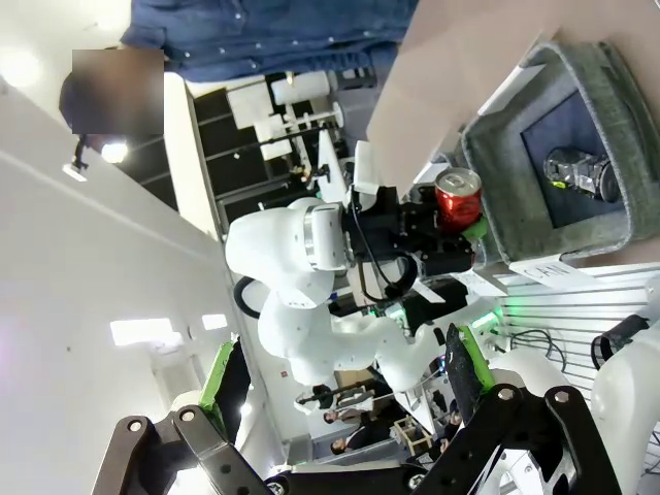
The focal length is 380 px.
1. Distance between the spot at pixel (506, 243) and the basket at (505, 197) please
3.0 inches.
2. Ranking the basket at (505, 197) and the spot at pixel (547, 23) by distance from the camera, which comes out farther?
The basket at (505, 197).
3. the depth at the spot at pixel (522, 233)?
20.9 inches.
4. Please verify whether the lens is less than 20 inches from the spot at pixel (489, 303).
No.
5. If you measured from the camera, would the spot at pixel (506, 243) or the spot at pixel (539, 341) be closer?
The spot at pixel (506, 243).
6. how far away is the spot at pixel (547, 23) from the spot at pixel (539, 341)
26.0 inches.
